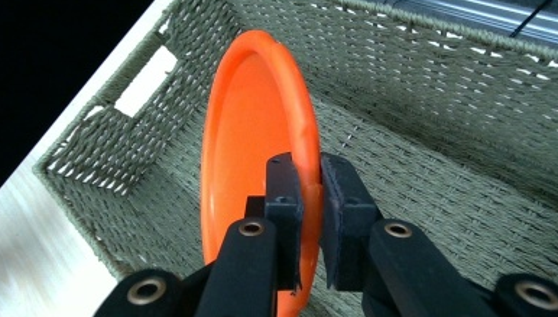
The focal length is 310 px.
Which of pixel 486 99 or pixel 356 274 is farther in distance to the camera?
pixel 486 99

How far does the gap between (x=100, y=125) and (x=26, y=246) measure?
0.253 meters

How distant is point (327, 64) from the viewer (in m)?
0.325

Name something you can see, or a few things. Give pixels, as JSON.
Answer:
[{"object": "plate", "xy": [258, 139]}]

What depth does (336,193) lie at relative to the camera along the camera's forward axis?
0.272 ft

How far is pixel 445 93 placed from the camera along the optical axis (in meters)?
0.247

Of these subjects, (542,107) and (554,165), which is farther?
(554,165)

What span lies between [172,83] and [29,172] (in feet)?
1.021

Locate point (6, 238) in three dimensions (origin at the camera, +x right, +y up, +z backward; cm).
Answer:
(-38.8, -11.3, -43.8)

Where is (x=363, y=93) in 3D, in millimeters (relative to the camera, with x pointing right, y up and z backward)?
(87, 67, -324)

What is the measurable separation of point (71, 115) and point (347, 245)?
0.543m

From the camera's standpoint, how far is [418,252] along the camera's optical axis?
0.063m

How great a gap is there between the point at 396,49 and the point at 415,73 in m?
0.026

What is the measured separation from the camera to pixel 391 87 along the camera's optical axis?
288mm

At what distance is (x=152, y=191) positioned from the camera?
1.212ft

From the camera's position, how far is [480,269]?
0.241 m

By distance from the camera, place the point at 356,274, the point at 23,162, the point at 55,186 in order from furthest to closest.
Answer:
the point at 23,162 > the point at 55,186 > the point at 356,274

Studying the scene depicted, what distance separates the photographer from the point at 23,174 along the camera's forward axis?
0.475m
